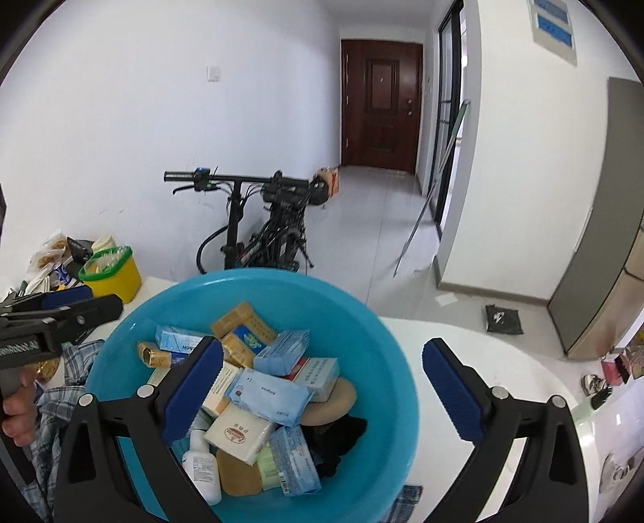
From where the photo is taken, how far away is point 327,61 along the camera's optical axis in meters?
2.229

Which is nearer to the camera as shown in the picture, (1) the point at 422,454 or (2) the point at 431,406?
(1) the point at 422,454

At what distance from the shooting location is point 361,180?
3252mm

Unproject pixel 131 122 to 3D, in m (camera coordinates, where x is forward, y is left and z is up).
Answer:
(0.558, 0.663, 0.512)

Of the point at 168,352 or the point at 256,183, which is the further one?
the point at 256,183

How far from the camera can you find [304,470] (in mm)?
171

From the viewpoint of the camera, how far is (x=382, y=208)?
2.518m

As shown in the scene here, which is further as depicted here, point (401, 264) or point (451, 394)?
point (401, 264)

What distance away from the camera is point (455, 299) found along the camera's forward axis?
4.632ft

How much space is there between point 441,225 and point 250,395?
236.8cm

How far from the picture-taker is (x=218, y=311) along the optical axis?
321mm

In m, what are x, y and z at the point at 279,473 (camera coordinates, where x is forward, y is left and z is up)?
(0.182, 0.041, -0.205)

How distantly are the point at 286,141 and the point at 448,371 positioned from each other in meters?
2.058

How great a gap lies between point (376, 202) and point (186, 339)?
8.708 feet

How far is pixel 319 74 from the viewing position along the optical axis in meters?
2.110

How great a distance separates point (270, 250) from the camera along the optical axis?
1.287 m

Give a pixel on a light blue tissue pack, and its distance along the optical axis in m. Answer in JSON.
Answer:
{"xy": [270, 396], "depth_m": 0.215}

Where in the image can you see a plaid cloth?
(60,386)

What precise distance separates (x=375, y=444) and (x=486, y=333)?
1365mm
